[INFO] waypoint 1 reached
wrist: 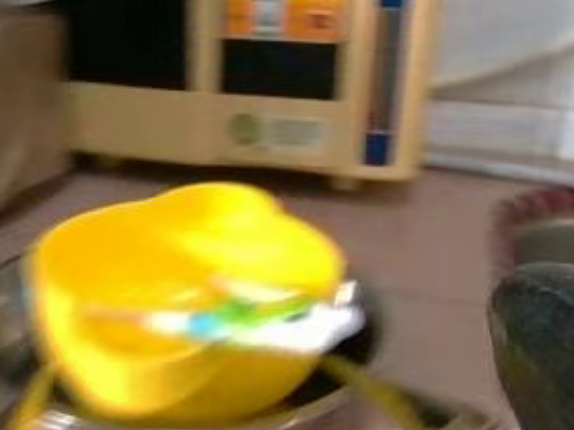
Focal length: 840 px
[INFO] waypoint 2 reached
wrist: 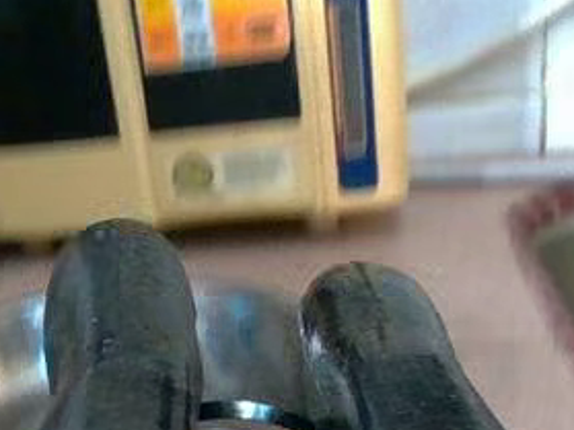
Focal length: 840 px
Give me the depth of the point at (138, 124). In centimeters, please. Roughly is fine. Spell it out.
Thirty-nine centimetres.
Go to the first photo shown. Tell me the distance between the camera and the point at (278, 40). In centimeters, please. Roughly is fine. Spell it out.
Forty-seven centimetres.
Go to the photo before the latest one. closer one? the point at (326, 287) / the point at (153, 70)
The point at (326, 287).
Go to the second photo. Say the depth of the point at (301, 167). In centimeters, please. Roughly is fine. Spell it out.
Forty centimetres.
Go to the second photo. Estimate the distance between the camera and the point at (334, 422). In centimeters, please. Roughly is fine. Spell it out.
Eight centimetres.
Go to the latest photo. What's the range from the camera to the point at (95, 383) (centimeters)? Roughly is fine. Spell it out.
Seven centimetres.
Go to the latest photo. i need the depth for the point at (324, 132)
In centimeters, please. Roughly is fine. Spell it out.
Thirty-nine centimetres.
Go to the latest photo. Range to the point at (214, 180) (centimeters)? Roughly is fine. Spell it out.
Forty centimetres.
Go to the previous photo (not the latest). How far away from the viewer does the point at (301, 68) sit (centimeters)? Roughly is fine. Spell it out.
Forty-eight centimetres.
